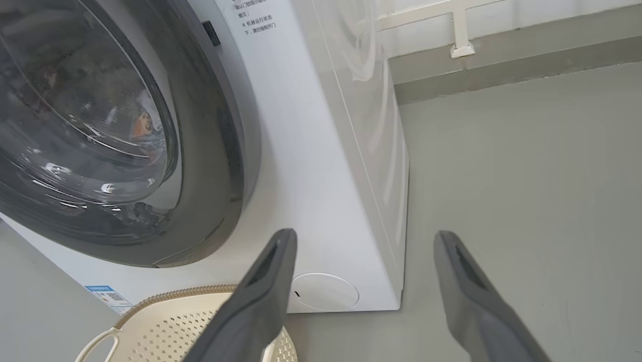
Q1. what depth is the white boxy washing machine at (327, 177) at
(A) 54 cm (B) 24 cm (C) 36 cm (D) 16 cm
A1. (C)

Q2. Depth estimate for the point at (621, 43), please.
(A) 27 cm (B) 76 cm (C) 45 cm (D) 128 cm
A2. (B)

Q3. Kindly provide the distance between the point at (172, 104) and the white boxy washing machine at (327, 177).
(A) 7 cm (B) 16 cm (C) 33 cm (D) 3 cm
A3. (B)

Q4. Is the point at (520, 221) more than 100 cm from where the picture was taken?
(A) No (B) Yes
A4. (A)

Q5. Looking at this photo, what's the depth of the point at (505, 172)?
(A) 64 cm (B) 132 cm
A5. (A)

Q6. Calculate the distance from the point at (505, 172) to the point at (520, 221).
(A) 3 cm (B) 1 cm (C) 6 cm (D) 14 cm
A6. (D)

